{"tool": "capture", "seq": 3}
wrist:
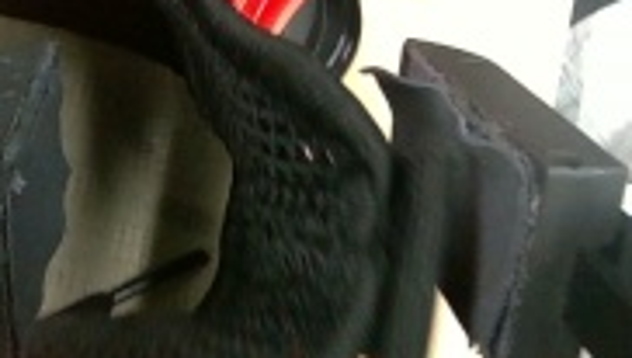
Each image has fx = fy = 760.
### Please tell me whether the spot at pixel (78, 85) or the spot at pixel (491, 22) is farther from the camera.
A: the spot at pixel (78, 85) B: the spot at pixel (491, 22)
B

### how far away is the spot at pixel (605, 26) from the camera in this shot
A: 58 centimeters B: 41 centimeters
A

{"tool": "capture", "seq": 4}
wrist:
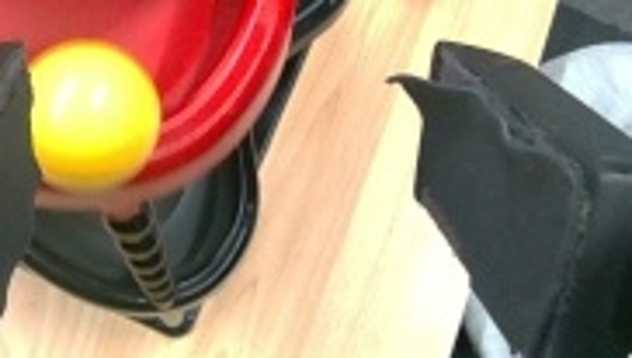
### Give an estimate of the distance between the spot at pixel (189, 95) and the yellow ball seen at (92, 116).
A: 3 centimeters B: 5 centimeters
B

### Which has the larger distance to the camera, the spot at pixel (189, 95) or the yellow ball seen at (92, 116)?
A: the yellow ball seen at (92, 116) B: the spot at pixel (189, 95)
B

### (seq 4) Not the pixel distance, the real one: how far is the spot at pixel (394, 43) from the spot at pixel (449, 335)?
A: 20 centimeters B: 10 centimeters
A

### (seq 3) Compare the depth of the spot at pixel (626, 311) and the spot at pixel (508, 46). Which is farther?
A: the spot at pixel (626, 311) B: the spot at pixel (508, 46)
B

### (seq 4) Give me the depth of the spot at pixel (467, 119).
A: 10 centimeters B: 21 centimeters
A

